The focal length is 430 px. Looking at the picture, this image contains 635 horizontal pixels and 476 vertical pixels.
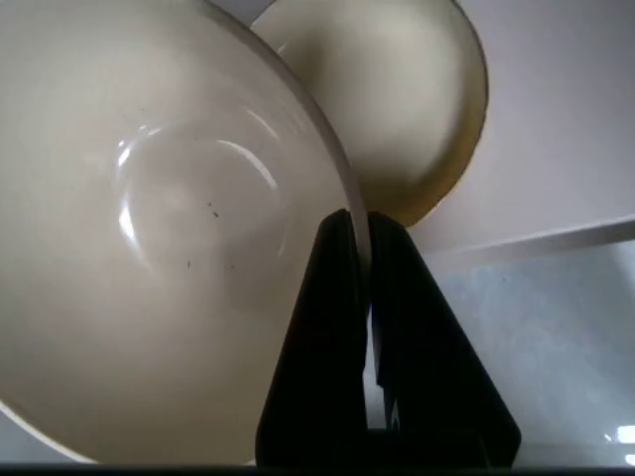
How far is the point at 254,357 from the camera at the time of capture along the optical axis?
166 millimetres

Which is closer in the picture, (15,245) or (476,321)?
(15,245)

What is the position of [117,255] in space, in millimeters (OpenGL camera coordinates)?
(-81, -7, -178)

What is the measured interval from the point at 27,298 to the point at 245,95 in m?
0.109

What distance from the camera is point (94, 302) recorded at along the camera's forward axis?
17.3 cm

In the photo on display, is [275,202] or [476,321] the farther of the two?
[476,321]

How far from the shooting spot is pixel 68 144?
0.522ft

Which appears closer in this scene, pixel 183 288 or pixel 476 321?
pixel 183 288

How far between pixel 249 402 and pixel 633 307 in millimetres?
541

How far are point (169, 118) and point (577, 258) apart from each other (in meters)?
0.544

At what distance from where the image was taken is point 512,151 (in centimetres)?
20.4

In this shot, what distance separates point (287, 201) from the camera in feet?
0.533

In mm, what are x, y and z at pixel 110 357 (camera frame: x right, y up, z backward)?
(-80, -46, -169)

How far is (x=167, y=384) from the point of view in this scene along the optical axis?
0.549ft

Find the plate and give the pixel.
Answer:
(397, 98)

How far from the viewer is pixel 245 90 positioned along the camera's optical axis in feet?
0.462

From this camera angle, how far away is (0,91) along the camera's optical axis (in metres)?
0.135
